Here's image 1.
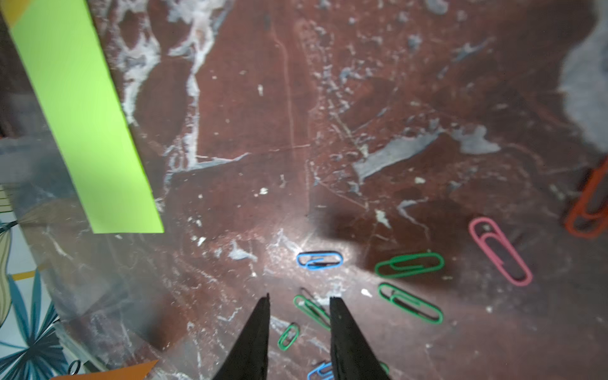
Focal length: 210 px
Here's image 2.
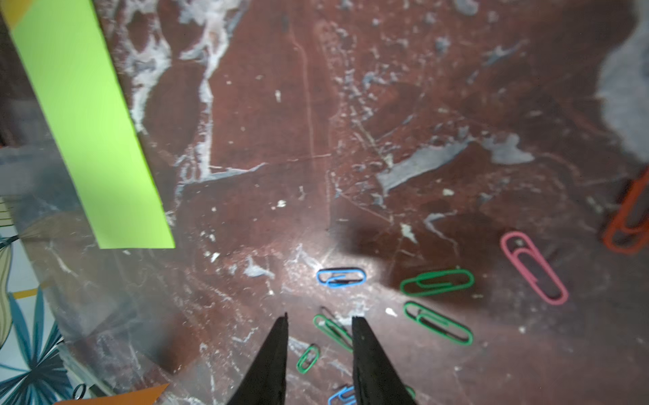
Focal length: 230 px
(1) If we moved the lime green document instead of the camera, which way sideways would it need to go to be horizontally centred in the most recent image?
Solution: right
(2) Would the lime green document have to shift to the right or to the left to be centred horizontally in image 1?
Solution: right
